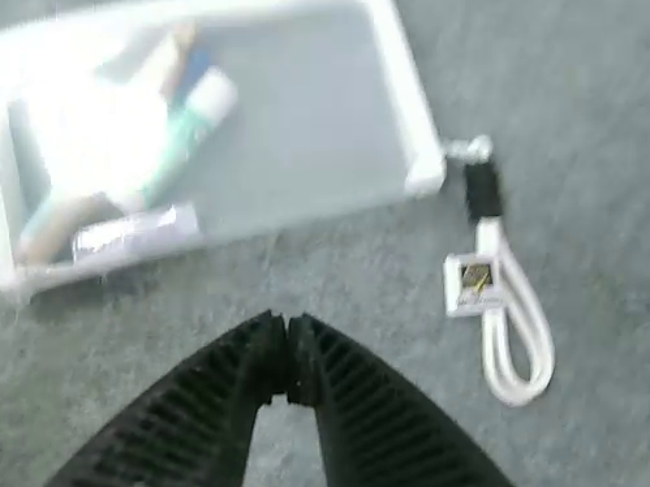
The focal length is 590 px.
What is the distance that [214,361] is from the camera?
0.380ft

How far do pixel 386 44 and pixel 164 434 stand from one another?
25.0 centimetres

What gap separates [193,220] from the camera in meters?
0.280

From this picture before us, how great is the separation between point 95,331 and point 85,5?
0.162m

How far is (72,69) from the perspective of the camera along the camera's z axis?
0.952ft

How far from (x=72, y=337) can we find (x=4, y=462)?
0.196 feet

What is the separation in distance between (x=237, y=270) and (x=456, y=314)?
4.18 inches

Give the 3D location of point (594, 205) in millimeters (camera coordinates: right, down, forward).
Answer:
(134, -19, 295)

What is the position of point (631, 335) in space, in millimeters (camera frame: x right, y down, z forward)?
(147, 44, 285)

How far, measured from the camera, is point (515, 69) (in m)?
0.304

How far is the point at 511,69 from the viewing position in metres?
0.303

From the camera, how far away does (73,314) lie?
0.271 meters

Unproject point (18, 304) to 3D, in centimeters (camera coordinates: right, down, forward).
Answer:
(-14.0, 2.8, 27.0)

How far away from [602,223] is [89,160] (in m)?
0.251

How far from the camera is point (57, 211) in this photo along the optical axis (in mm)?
271

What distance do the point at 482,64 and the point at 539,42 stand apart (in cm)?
3.3

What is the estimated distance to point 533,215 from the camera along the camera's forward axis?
0.292 metres

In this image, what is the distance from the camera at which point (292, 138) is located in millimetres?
290
